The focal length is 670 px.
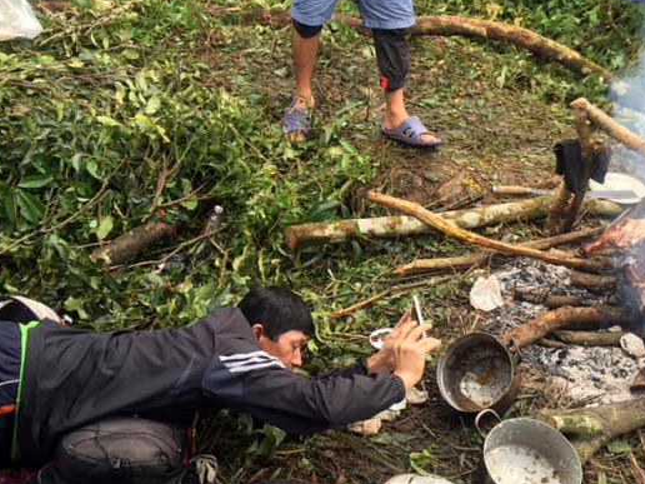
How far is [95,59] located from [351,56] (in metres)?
2.19

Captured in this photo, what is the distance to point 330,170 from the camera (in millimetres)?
4588

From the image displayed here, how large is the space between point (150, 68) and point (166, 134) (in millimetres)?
1047

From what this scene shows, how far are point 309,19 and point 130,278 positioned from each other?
2217 mm

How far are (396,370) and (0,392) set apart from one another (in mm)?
1640

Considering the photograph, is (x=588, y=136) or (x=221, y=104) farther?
(x=221, y=104)

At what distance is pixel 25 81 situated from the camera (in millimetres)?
4510

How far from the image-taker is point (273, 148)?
4.76 meters

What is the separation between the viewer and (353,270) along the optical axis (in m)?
4.12

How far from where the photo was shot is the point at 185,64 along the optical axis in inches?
214

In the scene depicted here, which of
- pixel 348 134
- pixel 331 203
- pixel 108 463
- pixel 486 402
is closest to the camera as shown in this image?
pixel 108 463

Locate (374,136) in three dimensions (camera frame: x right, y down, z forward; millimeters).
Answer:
(397, -799, 5154)

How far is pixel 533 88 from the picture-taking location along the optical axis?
20.3 ft

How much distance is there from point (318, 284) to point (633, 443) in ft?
6.33

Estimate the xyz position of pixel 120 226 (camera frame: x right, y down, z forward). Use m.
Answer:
(-1.19, -0.09, 4.02)

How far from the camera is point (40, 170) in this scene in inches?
153

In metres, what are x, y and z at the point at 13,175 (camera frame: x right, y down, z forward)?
(-1.77, -0.38, 3.92)

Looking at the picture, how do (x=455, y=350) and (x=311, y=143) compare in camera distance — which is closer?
(x=455, y=350)

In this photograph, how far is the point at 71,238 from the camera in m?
3.89

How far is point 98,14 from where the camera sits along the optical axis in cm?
545

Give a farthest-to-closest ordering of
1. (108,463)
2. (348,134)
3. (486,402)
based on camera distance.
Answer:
(348,134) → (486,402) → (108,463)

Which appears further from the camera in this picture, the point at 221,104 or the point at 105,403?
the point at 221,104

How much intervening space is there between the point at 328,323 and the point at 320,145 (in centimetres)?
159
